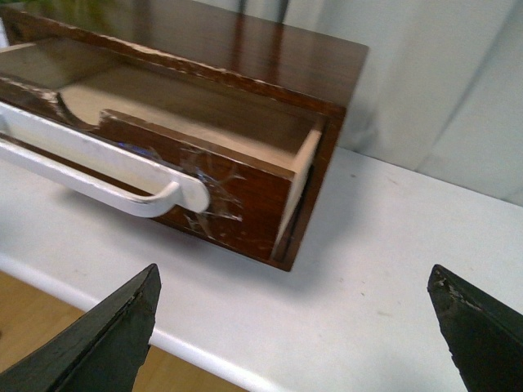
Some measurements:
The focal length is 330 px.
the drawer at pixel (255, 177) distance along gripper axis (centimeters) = 10.6
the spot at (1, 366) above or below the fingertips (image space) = below
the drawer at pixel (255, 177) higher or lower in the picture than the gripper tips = higher
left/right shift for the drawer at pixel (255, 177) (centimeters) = 1.2 left
